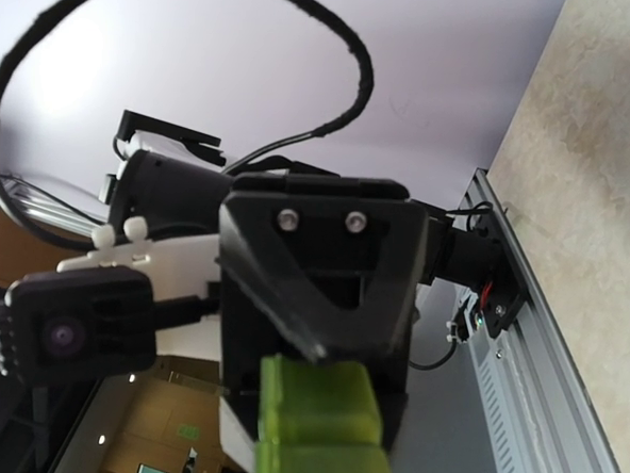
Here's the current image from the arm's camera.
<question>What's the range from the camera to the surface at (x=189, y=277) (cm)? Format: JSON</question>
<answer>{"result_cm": 20.1}</answer>
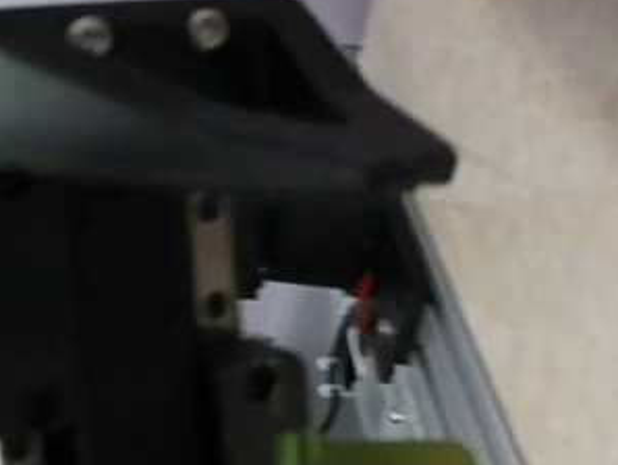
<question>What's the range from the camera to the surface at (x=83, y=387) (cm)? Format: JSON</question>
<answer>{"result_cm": 18.7}</answer>
